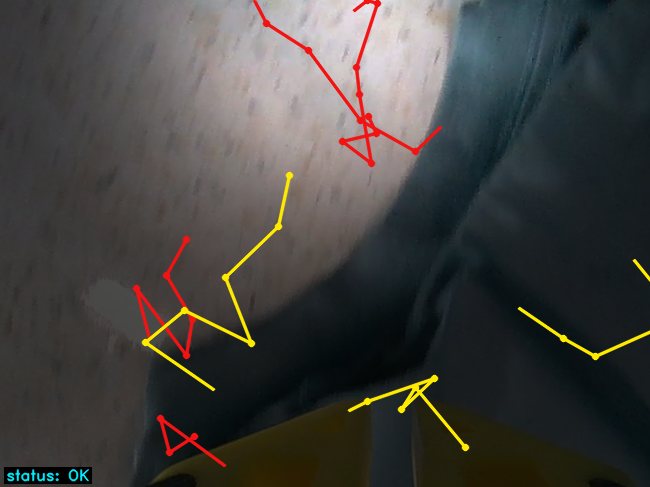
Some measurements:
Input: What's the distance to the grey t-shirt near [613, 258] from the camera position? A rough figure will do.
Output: I'd say 0.17 m.
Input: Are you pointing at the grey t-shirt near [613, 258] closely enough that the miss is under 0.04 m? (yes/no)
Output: no
